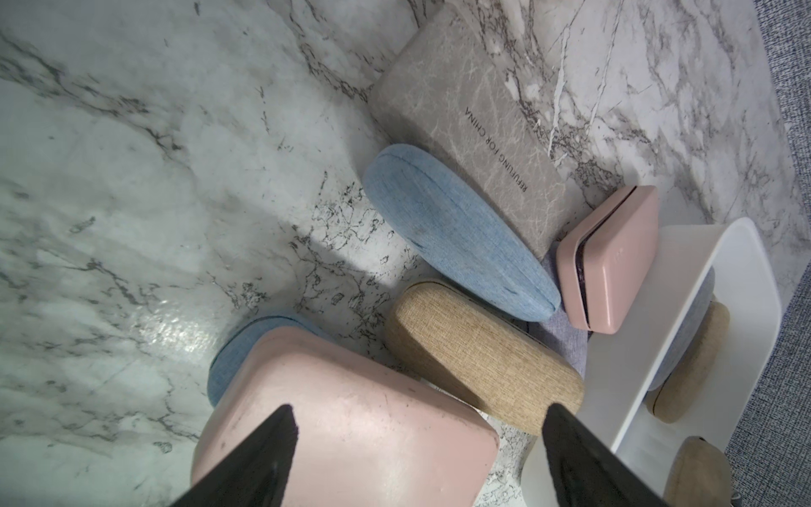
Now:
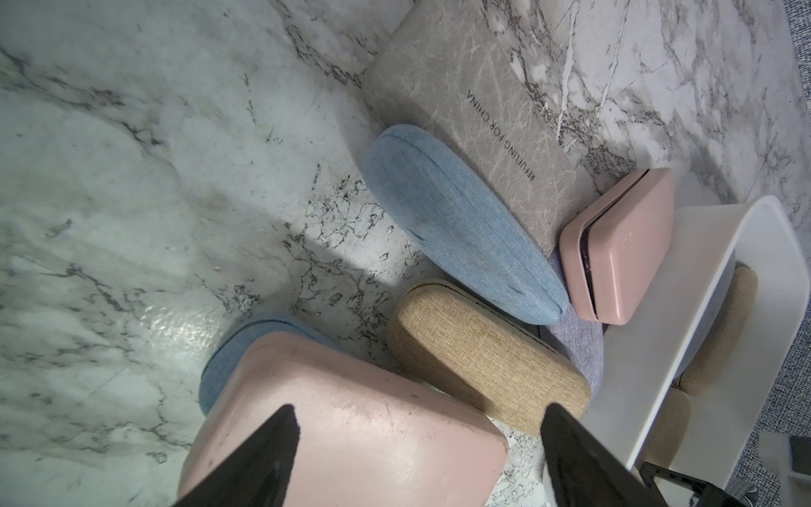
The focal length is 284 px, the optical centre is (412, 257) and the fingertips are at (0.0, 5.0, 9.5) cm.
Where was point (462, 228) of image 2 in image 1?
[458, 236]
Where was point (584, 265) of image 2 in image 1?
[578, 277]
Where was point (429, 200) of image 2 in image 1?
[427, 213]
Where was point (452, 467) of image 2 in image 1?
[446, 458]
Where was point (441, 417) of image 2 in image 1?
[436, 410]
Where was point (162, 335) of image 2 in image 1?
[173, 328]
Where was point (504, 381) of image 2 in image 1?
[499, 374]
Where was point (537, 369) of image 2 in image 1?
[530, 361]
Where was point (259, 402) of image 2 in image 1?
[270, 389]
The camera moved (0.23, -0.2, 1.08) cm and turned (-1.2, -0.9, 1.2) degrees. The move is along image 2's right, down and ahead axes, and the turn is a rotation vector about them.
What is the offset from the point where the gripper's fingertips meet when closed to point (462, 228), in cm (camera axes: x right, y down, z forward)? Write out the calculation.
Same point in image 1: (458, 236)
Lens distortion: small
With the camera's turn undone = (458, 236) rotated by (1.2, 0.9, -1.2) degrees = (462, 229)
Disparity in y = 229 - 228 = 1 px, too small to triangulate
Estimated depth ~ 14.1 cm
Right of the camera = (x - centre x) * depth / focal length = (462 - 412) * 14.1 / 284 = 2.5 cm
Down from the camera = (y - centre y) * depth / focal length = (228 - 257) * 14.1 / 284 = -1.4 cm
From the fingertips = (right, down, depth) - fingertips = (2.5, -1.4, 14.1) - (0.0, 5.0, 9.5) = (2.5, -6.4, 4.6) cm
Is that point where the fingertips would close? no
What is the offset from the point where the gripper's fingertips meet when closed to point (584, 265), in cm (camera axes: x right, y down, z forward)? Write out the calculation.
Same point in image 1: (578, 277)
Lens distortion: small
With the camera's turn undone = (578, 277) rotated by (1.2, 0.9, -1.2) degrees = (584, 268)
Disparity in y = 268 - 265 = 3 px, too small to triangulate
Estimated depth ~ 18.6 cm
Right of the camera = (x - centre x) * depth / focal length = (584 - 412) * 18.6 / 284 = 11.3 cm
Down from the camera = (y - centre y) * depth / focal length = (265 - 257) * 18.6 / 284 = 0.5 cm
From the fingertips = (right, down, depth) - fingertips = (11.3, 0.5, 18.6) - (0.0, 5.0, 9.5) = (11.3, -4.5, 9.1) cm
Is that point where the fingertips would close? no
